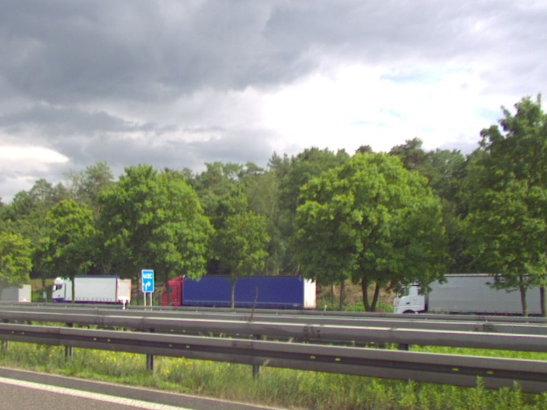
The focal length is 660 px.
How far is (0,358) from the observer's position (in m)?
11.0

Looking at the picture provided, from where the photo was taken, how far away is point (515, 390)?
20.9 ft

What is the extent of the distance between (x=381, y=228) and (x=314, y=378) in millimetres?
31999

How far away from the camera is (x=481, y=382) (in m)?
6.61

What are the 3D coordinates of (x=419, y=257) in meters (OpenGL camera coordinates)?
(8.27, -3.06, -39.65)

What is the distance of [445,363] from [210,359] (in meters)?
3.10

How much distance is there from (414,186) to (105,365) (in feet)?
112

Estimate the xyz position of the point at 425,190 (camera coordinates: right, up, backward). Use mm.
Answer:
(9009, 782, -42070)

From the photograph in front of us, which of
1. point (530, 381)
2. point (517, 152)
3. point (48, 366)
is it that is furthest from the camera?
point (517, 152)

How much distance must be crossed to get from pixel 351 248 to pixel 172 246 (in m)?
13.9

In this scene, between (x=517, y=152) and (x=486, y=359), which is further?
(x=517, y=152)

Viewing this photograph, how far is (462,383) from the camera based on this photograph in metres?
6.68

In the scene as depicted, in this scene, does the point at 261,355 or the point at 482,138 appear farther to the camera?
the point at 482,138

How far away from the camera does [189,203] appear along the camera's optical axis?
4920 cm

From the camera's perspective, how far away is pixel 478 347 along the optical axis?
22.8ft

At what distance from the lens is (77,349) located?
10092 mm

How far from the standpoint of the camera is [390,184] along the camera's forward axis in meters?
39.5

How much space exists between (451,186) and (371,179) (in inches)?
1930

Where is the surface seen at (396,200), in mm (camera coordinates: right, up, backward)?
(6858, 213, -39371)

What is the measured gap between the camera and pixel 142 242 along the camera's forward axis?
51.7 m

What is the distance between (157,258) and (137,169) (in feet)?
22.0

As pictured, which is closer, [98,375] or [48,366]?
[98,375]

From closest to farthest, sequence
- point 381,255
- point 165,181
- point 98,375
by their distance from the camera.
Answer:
point 98,375, point 381,255, point 165,181
